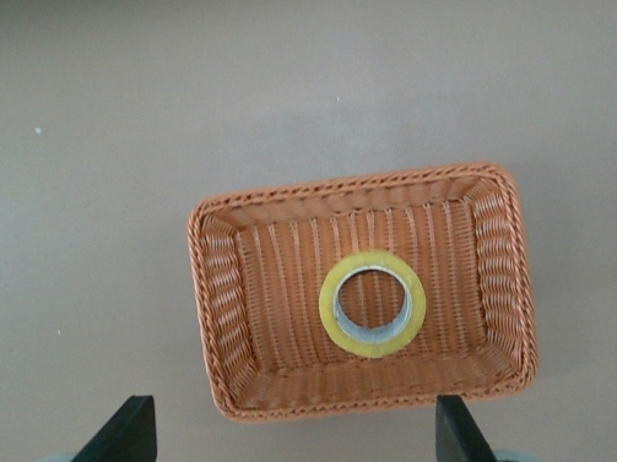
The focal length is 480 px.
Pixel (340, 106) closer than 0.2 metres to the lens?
No.
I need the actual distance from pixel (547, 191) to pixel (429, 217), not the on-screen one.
I'd say 0.138 metres.
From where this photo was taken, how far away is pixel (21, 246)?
I'd estimate 0.592 metres.
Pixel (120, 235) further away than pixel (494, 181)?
Yes.
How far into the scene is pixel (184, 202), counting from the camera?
The depth is 0.571 metres.
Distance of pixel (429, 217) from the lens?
It's about 0.536 metres away.
